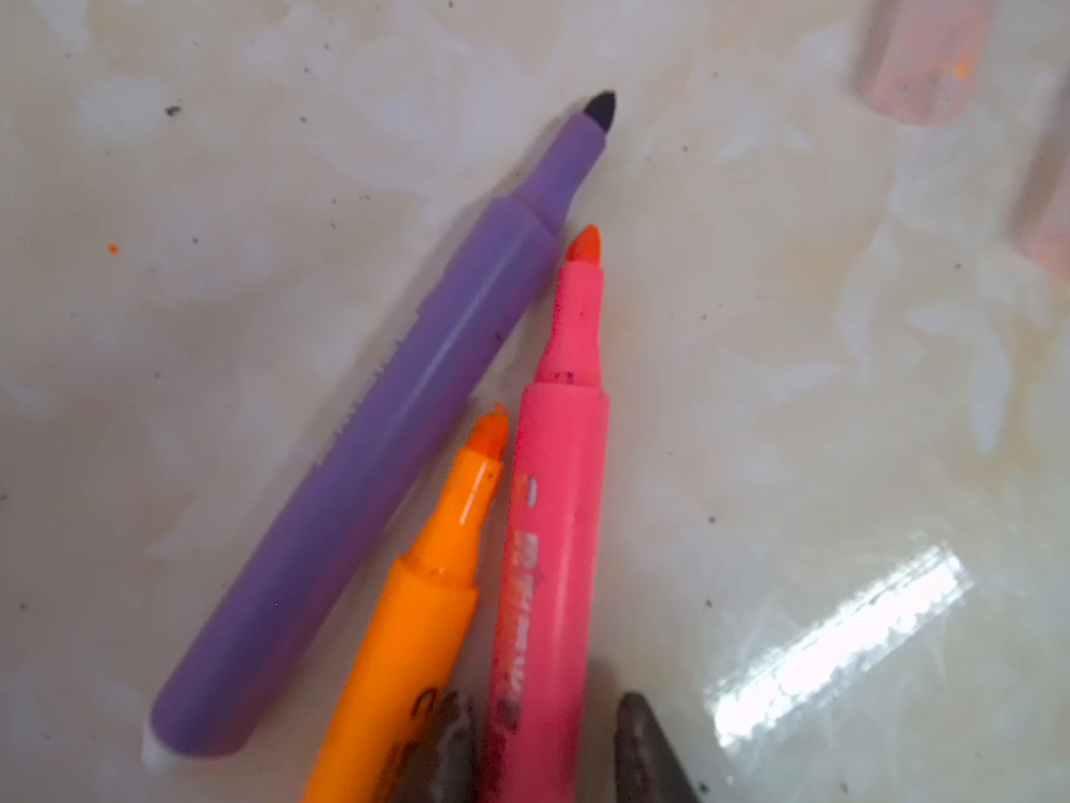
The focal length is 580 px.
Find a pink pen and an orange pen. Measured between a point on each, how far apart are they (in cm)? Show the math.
Pink pen: pixel (548, 551), depth: about 8.4 cm
Orange pen: pixel (399, 668), depth: about 8.7 cm
Difference in the image plane: about 2.8 cm
Depth difference = 8.7 - 8.4 = 0.3 cm
Distance = sqrt(difference in the image plane^2 + depth difference^2) = sqrt(2.8^2 + 0.3^2) = 2.8 cm
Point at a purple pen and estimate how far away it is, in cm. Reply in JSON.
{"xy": [382, 454], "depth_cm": 9.1}
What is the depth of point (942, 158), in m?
0.106
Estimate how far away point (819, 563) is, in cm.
10.0
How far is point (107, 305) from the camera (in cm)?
10.5
